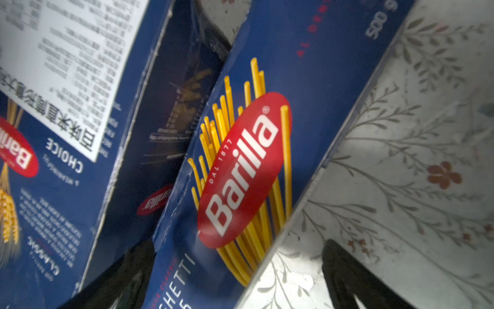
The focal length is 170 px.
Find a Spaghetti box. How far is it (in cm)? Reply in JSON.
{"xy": [307, 54], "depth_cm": 7.7}
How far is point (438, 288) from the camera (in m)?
0.094
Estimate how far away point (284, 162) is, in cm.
8.2
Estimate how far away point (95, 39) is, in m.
0.069
